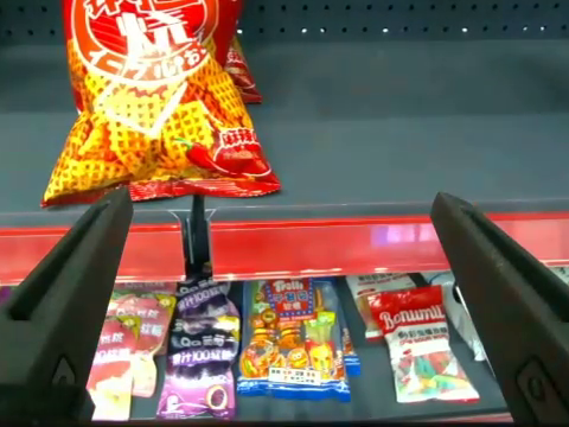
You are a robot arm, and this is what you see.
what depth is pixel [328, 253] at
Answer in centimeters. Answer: 25.3 cm
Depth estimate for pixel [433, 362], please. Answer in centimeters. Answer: 56.2 cm
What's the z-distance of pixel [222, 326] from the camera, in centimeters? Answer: 55.9 cm
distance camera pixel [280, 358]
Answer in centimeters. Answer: 54.0 cm
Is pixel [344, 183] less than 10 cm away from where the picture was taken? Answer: No
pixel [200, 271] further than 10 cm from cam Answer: Yes
